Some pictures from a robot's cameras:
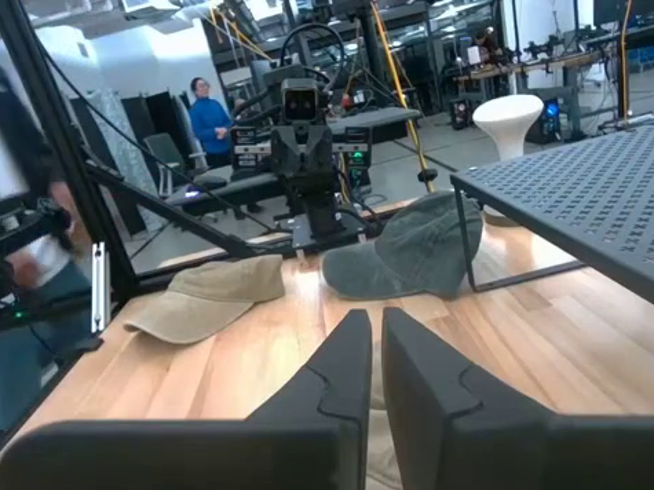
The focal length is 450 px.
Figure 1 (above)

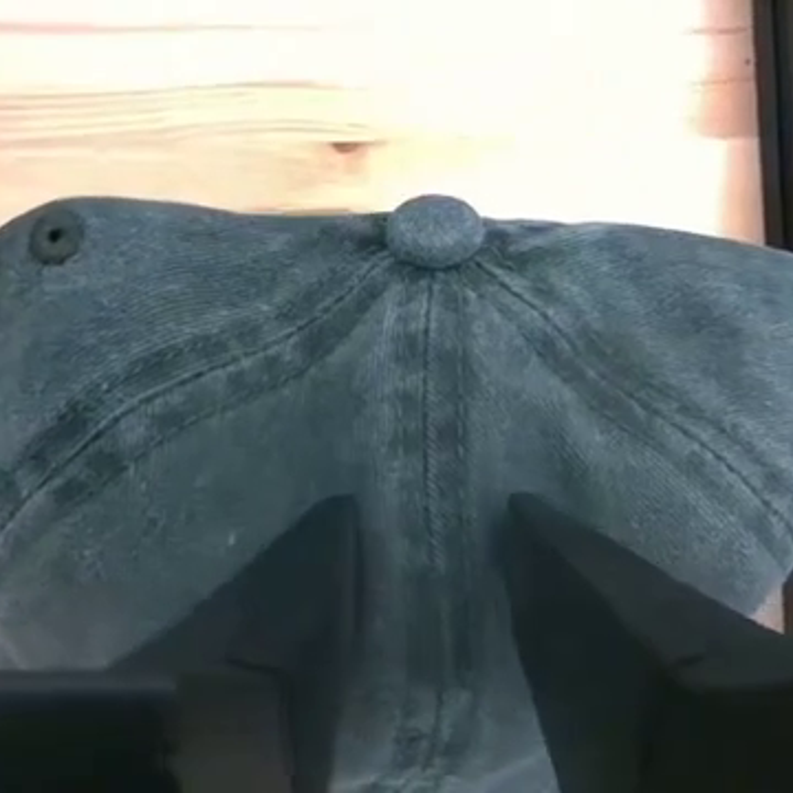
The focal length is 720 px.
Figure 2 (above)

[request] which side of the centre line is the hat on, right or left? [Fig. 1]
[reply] left
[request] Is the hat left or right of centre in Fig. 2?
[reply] left
